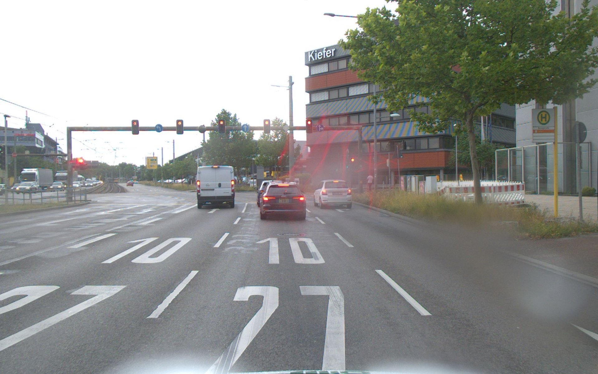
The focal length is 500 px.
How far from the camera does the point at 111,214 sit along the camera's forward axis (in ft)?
71.4

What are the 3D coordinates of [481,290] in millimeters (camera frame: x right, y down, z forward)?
(2536, 1444, 7168)

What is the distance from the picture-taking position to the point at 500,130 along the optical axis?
253ft

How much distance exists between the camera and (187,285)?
7360 mm

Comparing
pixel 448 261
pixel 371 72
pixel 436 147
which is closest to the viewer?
pixel 448 261

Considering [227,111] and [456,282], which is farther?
[227,111]

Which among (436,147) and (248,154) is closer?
(436,147)

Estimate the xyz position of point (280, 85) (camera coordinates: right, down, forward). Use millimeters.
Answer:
(-2473, -9860, 53147)

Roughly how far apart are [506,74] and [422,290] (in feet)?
27.1

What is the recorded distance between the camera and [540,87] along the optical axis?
16.1 meters

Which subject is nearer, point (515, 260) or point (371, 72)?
point (515, 260)

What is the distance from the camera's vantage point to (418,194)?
78.6 ft

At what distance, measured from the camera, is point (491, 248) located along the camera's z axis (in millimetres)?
11230

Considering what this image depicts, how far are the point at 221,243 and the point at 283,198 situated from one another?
23.1 feet

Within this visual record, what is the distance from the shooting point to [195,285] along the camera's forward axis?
741 cm

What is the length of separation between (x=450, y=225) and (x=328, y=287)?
910 cm

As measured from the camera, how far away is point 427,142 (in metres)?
65.2

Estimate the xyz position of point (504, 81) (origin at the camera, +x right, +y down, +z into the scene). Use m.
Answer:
(6.14, -2.99, 15.38)

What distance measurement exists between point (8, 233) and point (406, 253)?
10.9 meters

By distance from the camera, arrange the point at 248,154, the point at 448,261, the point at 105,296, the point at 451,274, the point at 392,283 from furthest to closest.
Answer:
1. the point at 248,154
2. the point at 448,261
3. the point at 451,274
4. the point at 392,283
5. the point at 105,296

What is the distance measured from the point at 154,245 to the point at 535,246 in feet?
28.7

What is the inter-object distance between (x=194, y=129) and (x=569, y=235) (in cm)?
2997

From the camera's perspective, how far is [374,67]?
17.6 metres
